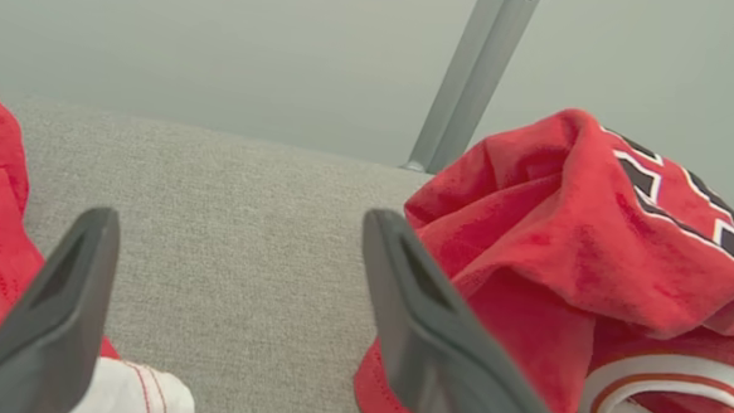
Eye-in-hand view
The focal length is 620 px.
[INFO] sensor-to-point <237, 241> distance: 31.6 cm
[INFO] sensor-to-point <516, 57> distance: 79.4 cm
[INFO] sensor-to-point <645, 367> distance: 28.3 cm
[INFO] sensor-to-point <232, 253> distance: 30.7 cm
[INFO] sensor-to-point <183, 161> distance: 37.5 cm
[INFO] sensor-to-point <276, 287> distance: 29.7 cm
